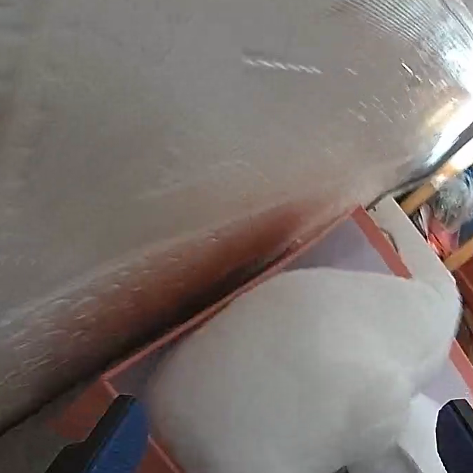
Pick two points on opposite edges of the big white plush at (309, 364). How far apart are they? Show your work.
Real span ≈ 11.0 cm
Endpoints: (256, 287), (376, 462)
Apparent span = √((376 - 256)² + (462 - 287)²) = 212 px
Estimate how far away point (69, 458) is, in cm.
7.9
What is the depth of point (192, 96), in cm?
12.4
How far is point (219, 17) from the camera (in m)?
0.098
